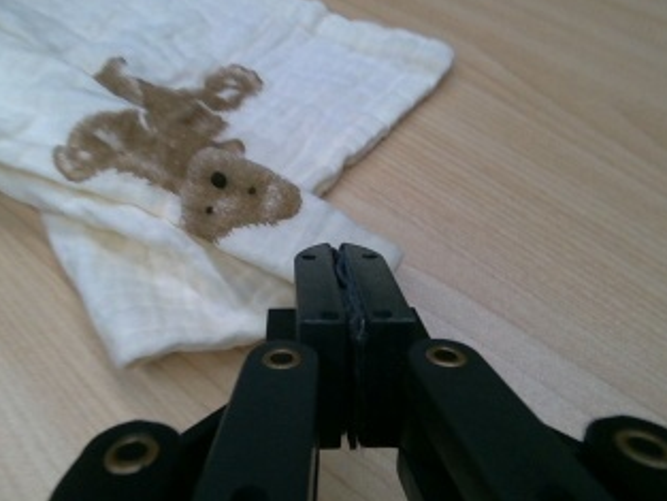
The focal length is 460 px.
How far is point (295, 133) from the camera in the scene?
17.2 centimetres

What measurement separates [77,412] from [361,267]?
0.088m

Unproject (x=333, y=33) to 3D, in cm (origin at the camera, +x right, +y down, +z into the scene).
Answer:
(0.0, -9.6, 20.4)

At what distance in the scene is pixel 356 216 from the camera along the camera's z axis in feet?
0.513

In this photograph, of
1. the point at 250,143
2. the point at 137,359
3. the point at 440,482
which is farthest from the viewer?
the point at 250,143

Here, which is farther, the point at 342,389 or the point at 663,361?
the point at 663,361

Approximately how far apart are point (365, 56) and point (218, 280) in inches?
4.90

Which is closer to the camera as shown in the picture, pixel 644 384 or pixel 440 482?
pixel 440 482

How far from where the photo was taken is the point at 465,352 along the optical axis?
7.2cm

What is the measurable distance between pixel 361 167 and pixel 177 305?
0.082 meters

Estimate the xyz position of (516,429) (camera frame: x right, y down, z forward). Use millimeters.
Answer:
(21, 21, 56)

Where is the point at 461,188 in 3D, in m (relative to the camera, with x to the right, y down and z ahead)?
(0.044, -0.021, 0.164)

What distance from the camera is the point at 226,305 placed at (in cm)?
11.7

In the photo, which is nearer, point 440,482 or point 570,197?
point 440,482

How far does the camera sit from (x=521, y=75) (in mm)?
196

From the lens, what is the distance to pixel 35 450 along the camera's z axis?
0.373ft

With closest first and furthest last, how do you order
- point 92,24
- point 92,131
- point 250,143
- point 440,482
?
point 440,482 < point 92,131 < point 250,143 < point 92,24

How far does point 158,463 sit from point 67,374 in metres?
0.091

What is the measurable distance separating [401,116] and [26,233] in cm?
14.0

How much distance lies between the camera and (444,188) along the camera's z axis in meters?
0.164

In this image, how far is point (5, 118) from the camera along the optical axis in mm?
144

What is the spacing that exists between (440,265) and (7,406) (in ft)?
0.430

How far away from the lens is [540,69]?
0.650ft
